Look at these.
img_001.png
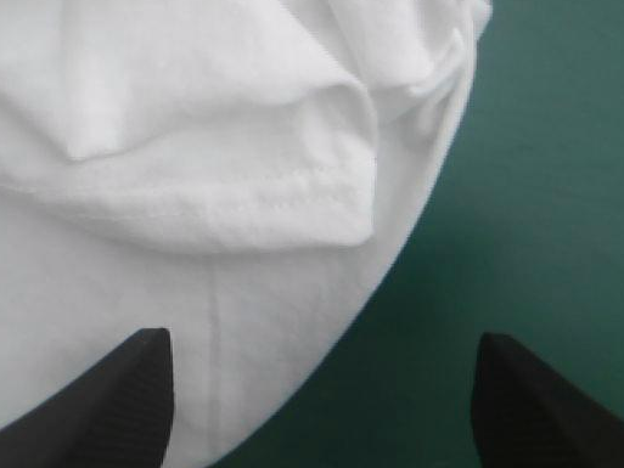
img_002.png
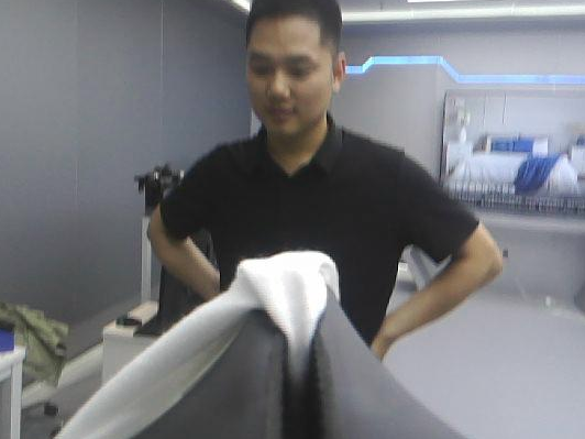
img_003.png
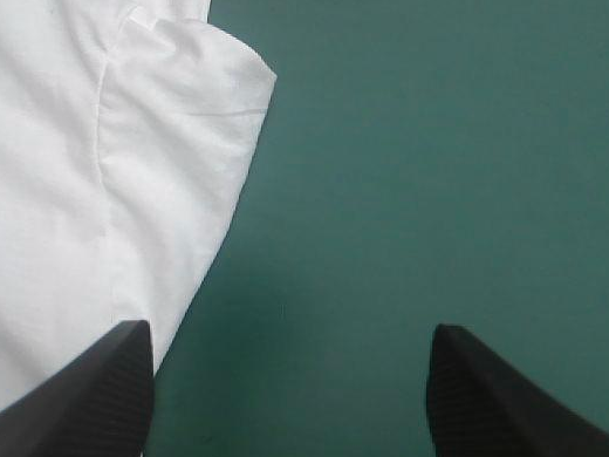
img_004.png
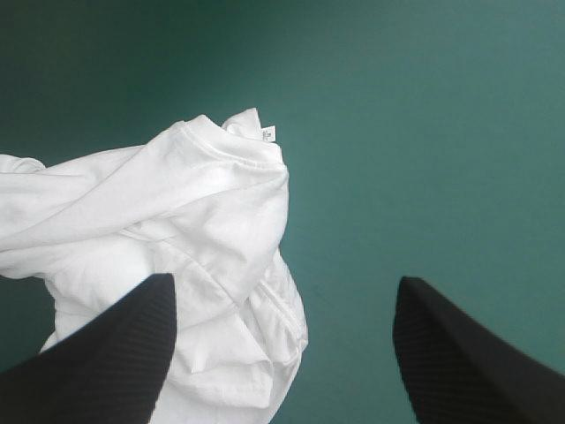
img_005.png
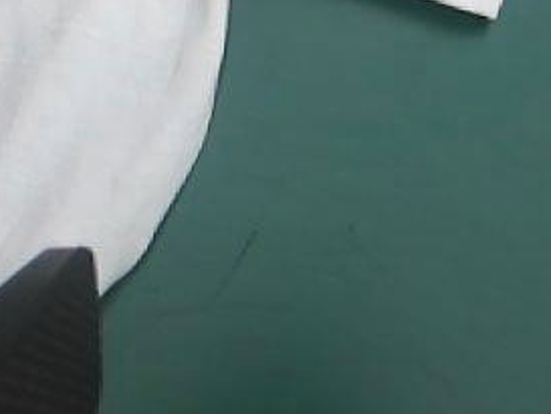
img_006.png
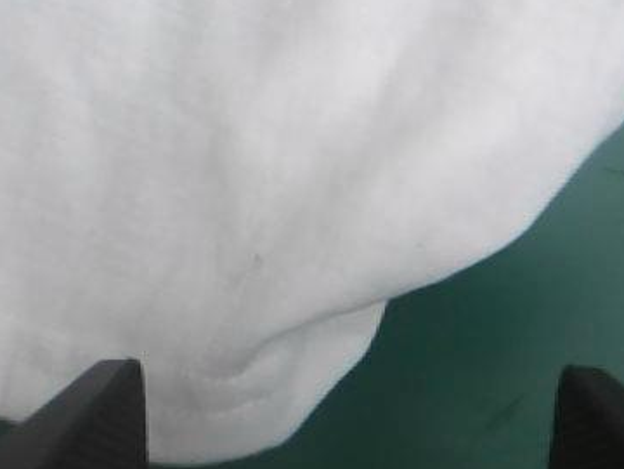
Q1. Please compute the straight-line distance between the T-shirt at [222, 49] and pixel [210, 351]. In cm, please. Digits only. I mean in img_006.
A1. 5.6

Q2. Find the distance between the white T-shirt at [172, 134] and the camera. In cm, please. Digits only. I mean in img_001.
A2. 12.6

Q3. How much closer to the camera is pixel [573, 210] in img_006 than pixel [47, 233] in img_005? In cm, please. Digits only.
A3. 18.2

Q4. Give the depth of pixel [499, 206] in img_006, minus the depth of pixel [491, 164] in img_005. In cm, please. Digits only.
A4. -22.1

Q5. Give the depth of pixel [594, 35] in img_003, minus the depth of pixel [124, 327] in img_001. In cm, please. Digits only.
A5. 19.6

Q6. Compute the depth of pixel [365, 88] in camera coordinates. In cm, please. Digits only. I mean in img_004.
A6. 41.9

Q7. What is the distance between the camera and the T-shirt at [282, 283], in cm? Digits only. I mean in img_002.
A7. 11.6

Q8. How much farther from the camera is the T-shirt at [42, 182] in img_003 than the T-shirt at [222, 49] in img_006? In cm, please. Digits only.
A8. 11.6

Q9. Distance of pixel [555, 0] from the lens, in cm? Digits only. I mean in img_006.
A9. 14.8

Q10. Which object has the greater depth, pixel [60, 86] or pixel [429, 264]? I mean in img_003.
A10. pixel [429, 264]

